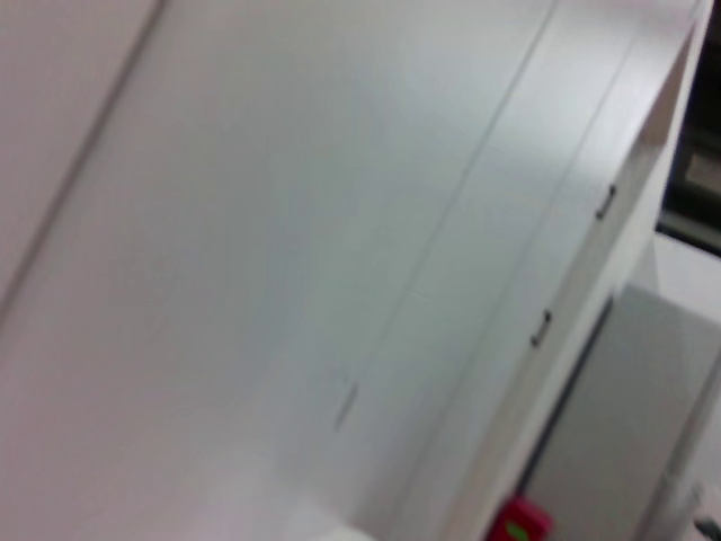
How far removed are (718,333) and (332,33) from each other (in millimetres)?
1925

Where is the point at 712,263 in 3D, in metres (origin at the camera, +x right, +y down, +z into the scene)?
(1.009, -0.029, 1.947)

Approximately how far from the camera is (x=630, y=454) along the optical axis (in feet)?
6.470

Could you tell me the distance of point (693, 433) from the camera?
1.932m

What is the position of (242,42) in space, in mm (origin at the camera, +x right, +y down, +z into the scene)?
(-44, -92, 276)

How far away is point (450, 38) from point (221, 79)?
0.630ft

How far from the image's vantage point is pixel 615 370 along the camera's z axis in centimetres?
198.4

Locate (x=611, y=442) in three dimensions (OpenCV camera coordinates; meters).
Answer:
(0.740, 0.485, 1.985)

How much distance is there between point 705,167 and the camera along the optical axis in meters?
2.338

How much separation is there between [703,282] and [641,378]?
319mm

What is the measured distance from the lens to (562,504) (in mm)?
2015

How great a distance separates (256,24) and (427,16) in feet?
0.459

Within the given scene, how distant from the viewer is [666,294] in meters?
1.968

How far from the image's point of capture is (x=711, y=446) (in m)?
1.924

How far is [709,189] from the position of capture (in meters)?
2.340

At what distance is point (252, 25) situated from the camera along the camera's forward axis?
0.909 feet
